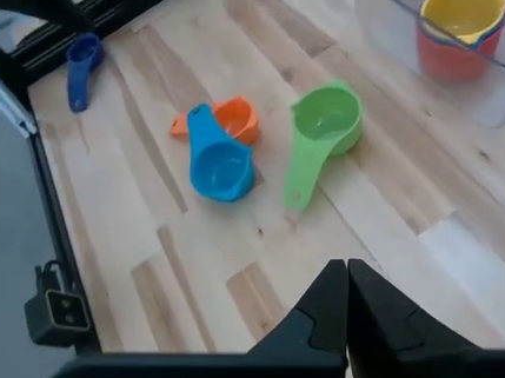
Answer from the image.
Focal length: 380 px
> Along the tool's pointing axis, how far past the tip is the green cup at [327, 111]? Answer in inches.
13.2
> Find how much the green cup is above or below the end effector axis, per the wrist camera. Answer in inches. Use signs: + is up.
0.5
